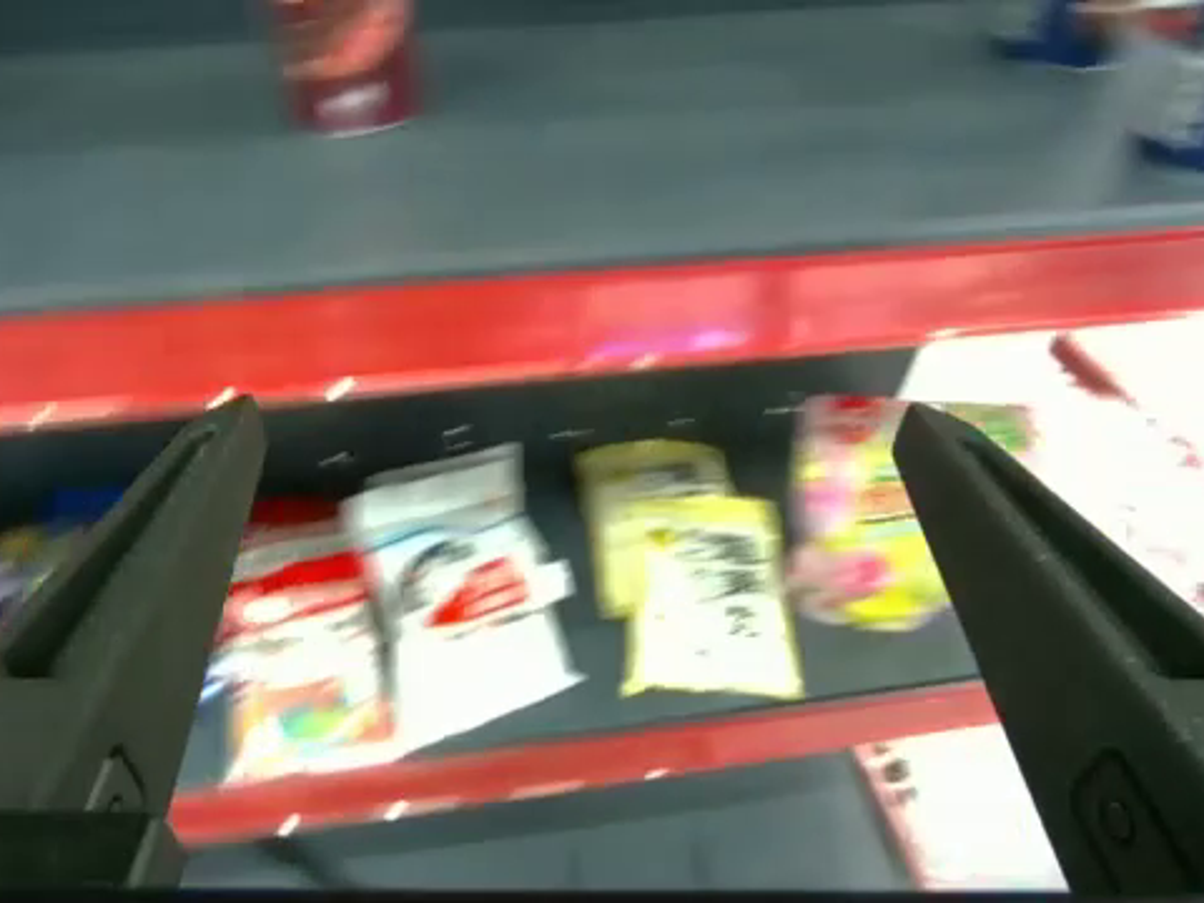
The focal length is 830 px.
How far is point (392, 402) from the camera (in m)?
0.739
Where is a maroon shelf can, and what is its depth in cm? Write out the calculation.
Position in the image: (347, 56)
Edges: (282, 67), (415, 67)
Size in pixels = 415 - 282 = 133 px
Real size ≈ 6.8 cm
Distance from the camera = focal length · real size / size in pixels = 830 · 6.8 / 133 = 42.4 cm
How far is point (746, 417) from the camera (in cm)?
81.6
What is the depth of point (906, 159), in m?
0.383
